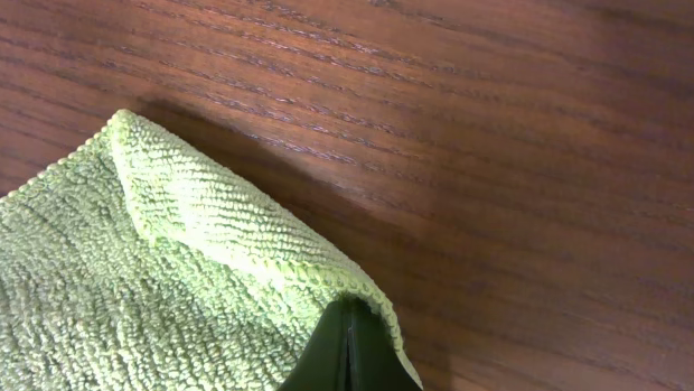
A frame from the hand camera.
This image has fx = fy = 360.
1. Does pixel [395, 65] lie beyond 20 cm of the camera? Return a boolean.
False
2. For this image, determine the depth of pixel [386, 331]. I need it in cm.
Approximately 8.4 cm.
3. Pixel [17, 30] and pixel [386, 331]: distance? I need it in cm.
Approximately 12.9 cm.
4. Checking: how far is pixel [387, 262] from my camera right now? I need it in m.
Approximately 0.095 m.
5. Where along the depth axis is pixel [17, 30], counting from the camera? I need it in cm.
Approximately 10.0 cm.
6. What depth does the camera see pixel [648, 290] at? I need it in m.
Approximately 0.088 m.
